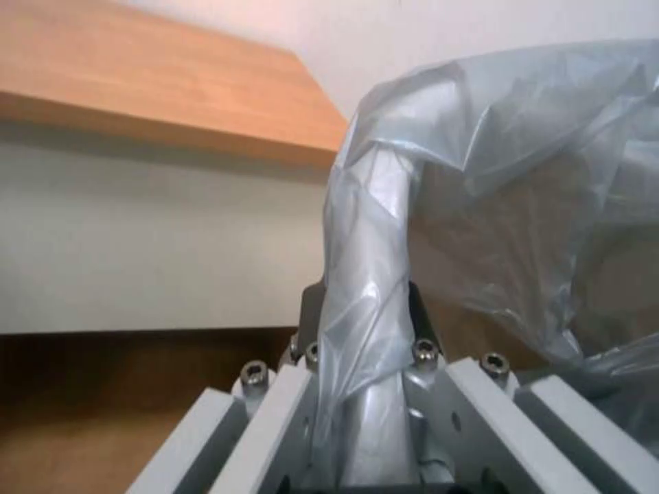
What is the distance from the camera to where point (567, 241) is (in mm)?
165

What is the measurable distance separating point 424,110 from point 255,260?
0.226 m

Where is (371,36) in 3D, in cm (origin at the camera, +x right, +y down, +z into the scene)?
(7.7, -28.4, 58.2)

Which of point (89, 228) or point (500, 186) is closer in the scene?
point (500, 186)

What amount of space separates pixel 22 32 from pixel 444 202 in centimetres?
36.4

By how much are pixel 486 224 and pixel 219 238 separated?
0.227 meters

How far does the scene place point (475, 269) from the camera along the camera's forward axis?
18.5cm

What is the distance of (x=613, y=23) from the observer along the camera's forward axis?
0.724 m

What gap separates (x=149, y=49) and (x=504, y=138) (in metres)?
0.350

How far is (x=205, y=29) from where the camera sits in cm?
47.3

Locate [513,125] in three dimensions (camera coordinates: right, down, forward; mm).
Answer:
(77, -39, 138)

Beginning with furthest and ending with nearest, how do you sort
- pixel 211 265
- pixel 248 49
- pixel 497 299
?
pixel 248 49, pixel 211 265, pixel 497 299

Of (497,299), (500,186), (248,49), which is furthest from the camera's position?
(248,49)

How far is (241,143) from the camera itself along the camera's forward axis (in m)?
0.259

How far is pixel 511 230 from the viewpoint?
17.1 cm

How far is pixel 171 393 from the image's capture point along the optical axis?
1.700 ft

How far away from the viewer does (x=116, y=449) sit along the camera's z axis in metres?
0.441

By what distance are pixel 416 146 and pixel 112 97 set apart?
22.5cm

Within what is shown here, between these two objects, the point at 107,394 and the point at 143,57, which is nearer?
the point at 143,57

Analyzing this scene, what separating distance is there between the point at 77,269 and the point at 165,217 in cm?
8.1

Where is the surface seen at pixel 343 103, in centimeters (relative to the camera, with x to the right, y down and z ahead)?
(2.9, -20.7, 62.1)

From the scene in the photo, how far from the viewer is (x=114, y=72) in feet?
0.904

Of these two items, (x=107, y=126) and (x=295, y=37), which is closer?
(x=107, y=126)
